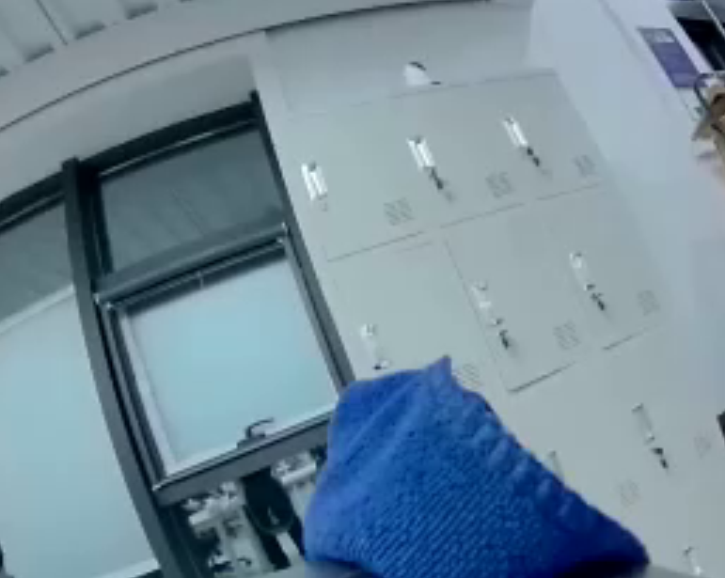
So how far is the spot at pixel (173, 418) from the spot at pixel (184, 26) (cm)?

165.9

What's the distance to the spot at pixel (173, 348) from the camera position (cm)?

177.9

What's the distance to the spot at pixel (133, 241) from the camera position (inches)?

80.5

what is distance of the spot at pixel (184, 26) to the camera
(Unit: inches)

70.1

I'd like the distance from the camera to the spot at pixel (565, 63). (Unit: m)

1.907

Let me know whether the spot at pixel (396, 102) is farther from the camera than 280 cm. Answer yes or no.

No.

